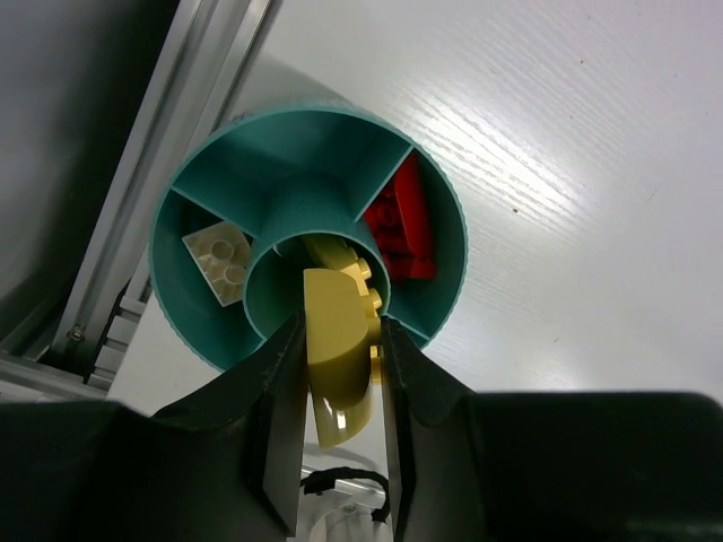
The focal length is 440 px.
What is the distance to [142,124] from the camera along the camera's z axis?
0.29 meters

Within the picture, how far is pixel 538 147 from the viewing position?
0.29 metres

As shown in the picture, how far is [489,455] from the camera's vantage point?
0.03 metres

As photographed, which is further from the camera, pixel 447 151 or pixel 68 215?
pixel 68 215

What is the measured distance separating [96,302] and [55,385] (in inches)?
2.64

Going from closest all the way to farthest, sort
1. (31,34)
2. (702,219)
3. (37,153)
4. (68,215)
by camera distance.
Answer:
(31,34) < (37,153) < (702,219) < (68,215)

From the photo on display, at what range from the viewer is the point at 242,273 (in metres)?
0.25

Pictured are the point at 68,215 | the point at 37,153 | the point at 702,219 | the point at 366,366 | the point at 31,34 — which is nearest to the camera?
the point at 366,366

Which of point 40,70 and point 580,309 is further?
point 580,309

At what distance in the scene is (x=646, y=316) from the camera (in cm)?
37.3

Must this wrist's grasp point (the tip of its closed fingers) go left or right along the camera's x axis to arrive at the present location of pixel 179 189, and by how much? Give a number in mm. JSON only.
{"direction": "left", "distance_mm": 69}

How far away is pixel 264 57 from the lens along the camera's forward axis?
0.814 feet

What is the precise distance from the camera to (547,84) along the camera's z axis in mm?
277

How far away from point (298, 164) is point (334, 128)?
2.9 centimetres

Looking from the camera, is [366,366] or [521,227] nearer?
[366,366]

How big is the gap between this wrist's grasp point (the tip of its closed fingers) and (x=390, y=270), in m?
0.12

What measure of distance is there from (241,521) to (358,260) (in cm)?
12.5

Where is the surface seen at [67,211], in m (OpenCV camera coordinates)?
(-0.253, -0.051, 0.372)

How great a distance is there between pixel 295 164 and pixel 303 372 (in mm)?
158

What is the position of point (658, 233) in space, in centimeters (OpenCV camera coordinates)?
(22.5, -3.0, 33.7)

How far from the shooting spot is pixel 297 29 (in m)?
0.24

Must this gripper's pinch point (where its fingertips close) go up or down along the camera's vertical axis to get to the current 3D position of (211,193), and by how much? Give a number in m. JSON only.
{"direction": "up", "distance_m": 0.054}

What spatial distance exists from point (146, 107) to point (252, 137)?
10.3 centimetres

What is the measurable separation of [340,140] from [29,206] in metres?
0.24

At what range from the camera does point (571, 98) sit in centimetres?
28.3

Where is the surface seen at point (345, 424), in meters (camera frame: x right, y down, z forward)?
(-0.006, 0.047, 0.136)

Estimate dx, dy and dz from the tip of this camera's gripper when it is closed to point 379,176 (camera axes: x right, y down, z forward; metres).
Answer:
(0.013, -0.061, 0.050)
